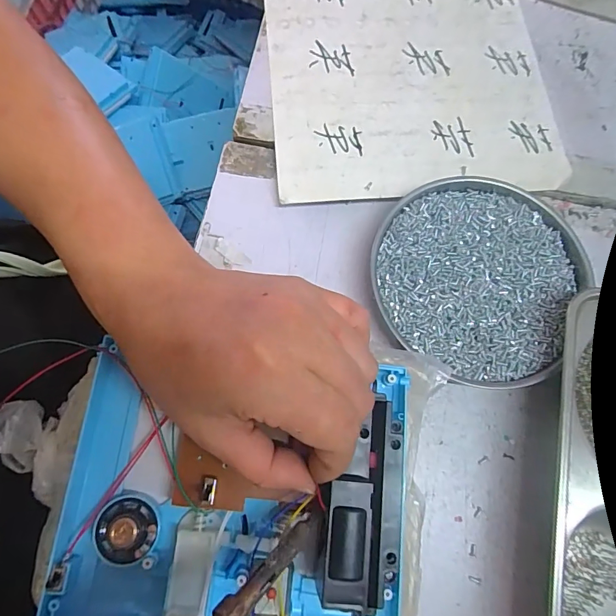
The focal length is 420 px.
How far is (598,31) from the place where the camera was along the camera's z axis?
343 mm

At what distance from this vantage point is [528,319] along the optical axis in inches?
10.28

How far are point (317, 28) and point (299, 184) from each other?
0.146 metres

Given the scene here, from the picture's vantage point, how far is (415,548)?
213mm

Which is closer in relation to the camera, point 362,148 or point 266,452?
point 266,452

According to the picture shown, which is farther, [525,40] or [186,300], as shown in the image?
[525,40]

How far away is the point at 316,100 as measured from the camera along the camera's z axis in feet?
1.034

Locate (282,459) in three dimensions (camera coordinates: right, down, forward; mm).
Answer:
(-11, 68, 188)

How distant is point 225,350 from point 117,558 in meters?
0.128

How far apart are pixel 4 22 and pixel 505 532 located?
401 millimetres

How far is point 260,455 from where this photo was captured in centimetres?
18.3

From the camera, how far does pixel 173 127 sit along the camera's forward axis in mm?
701

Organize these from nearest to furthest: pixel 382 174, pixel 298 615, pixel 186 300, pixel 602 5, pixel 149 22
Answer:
pixel 186 300
pixel 298 615
pixel 382 174
pixel 602 5
pixel 149 22

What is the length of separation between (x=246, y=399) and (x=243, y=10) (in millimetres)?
1179

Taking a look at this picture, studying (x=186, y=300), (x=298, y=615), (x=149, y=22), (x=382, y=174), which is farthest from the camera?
(x=149, y=22)

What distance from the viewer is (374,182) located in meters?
0.294

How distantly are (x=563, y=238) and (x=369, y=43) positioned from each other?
0.691 feet

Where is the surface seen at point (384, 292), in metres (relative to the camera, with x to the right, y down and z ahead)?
(0.048, -0.010, 0.264)

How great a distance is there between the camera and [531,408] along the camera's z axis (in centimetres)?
26.3

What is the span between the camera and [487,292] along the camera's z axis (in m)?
0.266

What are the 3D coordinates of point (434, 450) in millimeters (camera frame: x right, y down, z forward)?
(77, 87, 256)

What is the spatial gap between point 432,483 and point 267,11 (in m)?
0.372

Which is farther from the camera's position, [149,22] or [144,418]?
[149,22]
